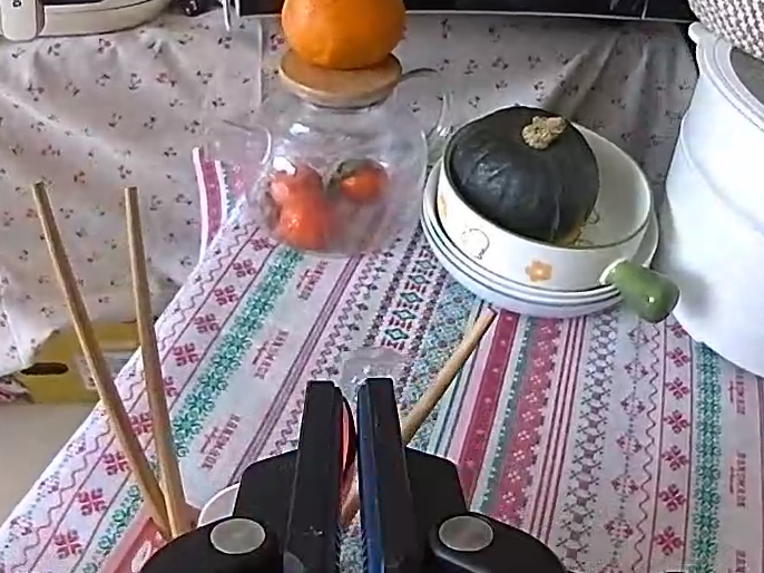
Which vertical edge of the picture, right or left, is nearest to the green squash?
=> Right
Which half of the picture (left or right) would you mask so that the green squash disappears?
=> Right
